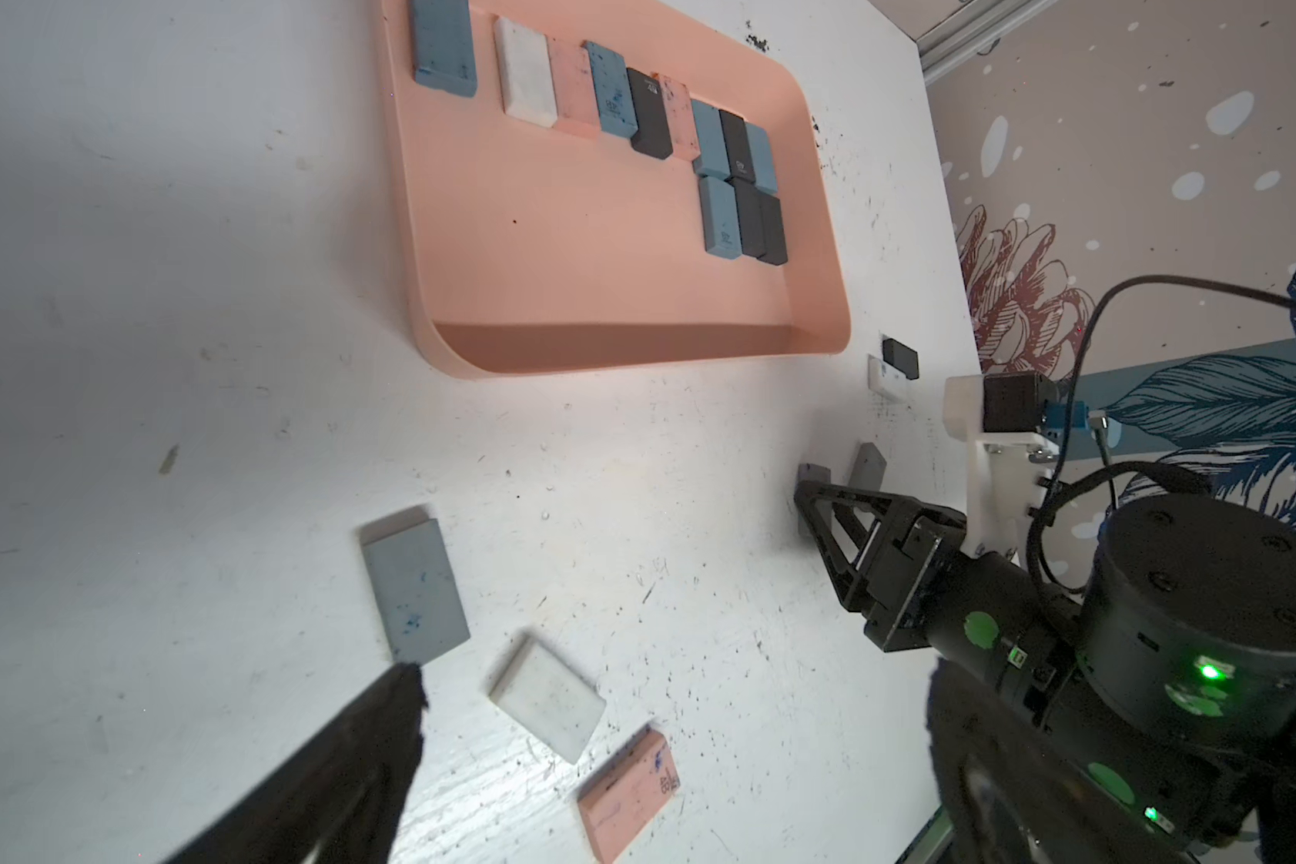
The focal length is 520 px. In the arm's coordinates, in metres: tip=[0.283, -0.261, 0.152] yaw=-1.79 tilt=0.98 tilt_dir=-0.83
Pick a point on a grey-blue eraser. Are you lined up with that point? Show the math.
Grey-blue eraser: at (416, 587)
Where the gripper would land if lowered straight down: (441, 620)
Offset right in the image ≈ -0.010 m
Offset up in the image ≈ 0.011 m
Image right, in the arm's axes = (cos(yaw), sin(yaw)) = (cos(-1.79), sin(-1.79)) = (-0.217, -0.976)
Image up, in the arm's axes = (-sin(yaw), cos(yaw)) = (0.976, -0.217)
Move = offset right × image right + offset up × image up = -0.010 × (-0.217, -0.976) + 0.011 × (0.976, -0.217) = (0.013, 0.007) m
Target = tip + move = (0.283, -0.261) + (0.013, 0.007) = (0.296, -0.254) m
Distance to move = √(0.013² + 0.007²) = 0.015 m
Lined up (within 0.02 m)? 0.015 < 0.02, so yes
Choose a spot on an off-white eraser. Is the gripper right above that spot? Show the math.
Off-white eraser: at (548, 696)
Where the gripper would land if lowered straight down: (441, 620)
Offset right in the image ≈ 0.046 m
Offset up in the image ≈ -0.030 m
Image right, in the arm's axes = (cos(yaw), sin(yaw)) = (cos(-1.79), sin(-1.79)) = (-0.217, -0.976)
Image up, in the arm's axes = (-sin(yaw), cos(yaw)) = (0.976, -0.217)
Move = offset right × image right + offset up × image up = 0.046 × (-0.217, -0.976) + (-0.030) × (0.976, -0.217) = (-0.039, -0.038) m
Target = tip + move = (0.283, -0.261) + (-0.039, -0.038) = (0.244, -0.299) m
Distance to move = √((-0.039)² + (-0.038)²) = 0.054 m
Lined up (within 0.02 m)? 0.054 ≥ 0.02, so no
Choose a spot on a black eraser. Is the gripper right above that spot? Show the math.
Black eraser: at (899, 359)
Where the gripper would land if lowered straight down: (441, 620)
Offset right in the image ≈ 0.359 m
Offset up in the image ≈ 0.172 m
Image right, in the arm's axes = (cos(yaw), sin(yaw)) = (cos(-1.79), sin(-1.79)) = (-0.217, -0.976)
Image up, in the arm's axes = (-sin(yaw), cos(yaw)) = (0.976, -0.217)
Move = offset right × image right + offset up × image up = 0.359 × (-0.217, -0.976) + 0.172 × (0.976, -0.217) = (0.090, -0.388) m
Target = tip + move = (0.283, -0.261) + (0.090, -0.388) = (0.373, -0.649) m
Distance to move = √(0.090² + (-0.388)²) = 0.398 m
Lined up (within 0.02 m)? 0.398 ≥ 0.02, so no
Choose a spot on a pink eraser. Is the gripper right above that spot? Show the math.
Pink eraser: at (626, 792)
Where the gripper would land if lowered straight down: (441, 620)
Offset right in the image ≈ 0.086 m
Offset up in the image ≈ -0.071 m
Image right, in the arm's axes = (cos(yaw), sin(yaw)) = (cos(-1.79), sin(-1.79)) = (-0.217, -0.976)
Image up, in the arm's axes = (-sin(yaw), cos(yaw)) = (0.976, -0.217)
Move = offset right × image right + offset up × image up = 0.086 × (-0.217, -0.976) + (-0.071) × (0.976, -0.217) = (-0.088, -0.069) m
Target = tip + move = (0.283, -0.261) + (-0.088, -0.069) = (0.195, -0.330) m
Distance to move = √((-0.088)² + (-0.069)²) = 0.112 m
Lined up (within 0.02 m)? 0.112 ≥ 0.02, so no
